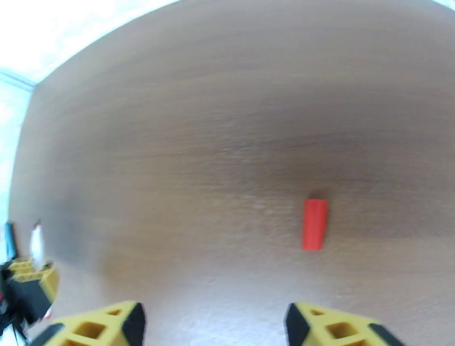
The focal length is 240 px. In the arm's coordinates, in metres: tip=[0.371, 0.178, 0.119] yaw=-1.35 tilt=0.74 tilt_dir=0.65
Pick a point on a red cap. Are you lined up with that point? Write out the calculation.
Red cap: at (315, 208)
Going straight down, the gripper lands at: (271, 270)
Offset right in the image ≈ 0.038 m
Offset up in the image ≈ 0.048 m
Image right, in the arm's axes = (cos(yaw), sin(yaw)) = (cos(-1.35), sin(-1.35)) = (0.219, -0.976)
Image up, in the arm's axes = (-sin(yaw), cos(yaw)) = (0.976, 0.219)
Move = offset right · image right + offset up · image up = 0.038 · (0.219, -0.976) + 0.048 · (0.976, 0.219) = (0.055, -0.027) m
Goal = tip + move = (0.371, 0.178) + (0.055, -0.027) = (0.426, 0.151) m
Length of the move = √(0.055² + (-0.027)²) = 0.061 m
Lined up (within 0.02 m)? 0.061 ≥ 0.02, so no
